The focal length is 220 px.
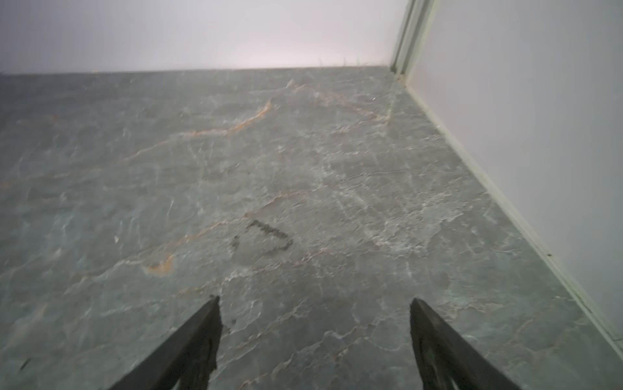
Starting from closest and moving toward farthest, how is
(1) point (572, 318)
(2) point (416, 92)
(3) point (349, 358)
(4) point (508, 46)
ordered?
1. (3) point (349, 358)
2. (1) point (572, 318)
3. (4) point (508, 46)
4. (2) point (416, 92)

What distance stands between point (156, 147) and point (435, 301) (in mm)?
301

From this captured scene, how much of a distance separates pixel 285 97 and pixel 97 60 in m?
0.31

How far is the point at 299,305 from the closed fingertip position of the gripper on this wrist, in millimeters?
67

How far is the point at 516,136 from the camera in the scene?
0.24m

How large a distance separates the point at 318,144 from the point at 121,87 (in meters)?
0.29

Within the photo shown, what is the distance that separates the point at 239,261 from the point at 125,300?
3.04 inches

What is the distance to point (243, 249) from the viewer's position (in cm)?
17.7

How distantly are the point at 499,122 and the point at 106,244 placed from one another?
411mm

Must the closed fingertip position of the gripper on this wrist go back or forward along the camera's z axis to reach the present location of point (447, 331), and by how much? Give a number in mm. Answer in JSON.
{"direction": "back", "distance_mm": 21}

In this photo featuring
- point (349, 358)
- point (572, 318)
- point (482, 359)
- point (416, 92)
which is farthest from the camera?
point (416, 92)

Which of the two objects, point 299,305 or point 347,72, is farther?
point 347,72

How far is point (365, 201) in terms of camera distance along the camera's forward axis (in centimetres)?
21.3

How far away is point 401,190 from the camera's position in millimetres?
225

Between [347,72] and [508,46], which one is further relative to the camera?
[347,72]

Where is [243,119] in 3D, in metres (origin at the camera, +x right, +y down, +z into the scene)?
(-0.091, -0.081, 0.280)

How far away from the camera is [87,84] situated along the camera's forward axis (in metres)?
0.31

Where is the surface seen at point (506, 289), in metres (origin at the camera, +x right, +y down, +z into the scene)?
(0.150, 0.075, 0.171)

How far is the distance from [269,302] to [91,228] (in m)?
0.16

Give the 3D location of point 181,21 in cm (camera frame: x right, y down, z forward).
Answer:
(-20.6, -23.8, 33.6)

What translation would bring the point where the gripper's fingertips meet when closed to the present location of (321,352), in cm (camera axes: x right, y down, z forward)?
(0.5, 4.8, 4.5)

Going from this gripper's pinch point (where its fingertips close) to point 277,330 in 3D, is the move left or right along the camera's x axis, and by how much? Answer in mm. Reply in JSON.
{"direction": "left", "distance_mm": 24}

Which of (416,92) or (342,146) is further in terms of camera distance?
(416,92)

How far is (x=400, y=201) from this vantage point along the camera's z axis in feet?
0.71

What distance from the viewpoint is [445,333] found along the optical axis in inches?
2.85

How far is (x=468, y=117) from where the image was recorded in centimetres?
30.0

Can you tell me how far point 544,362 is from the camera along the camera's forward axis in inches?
5.64
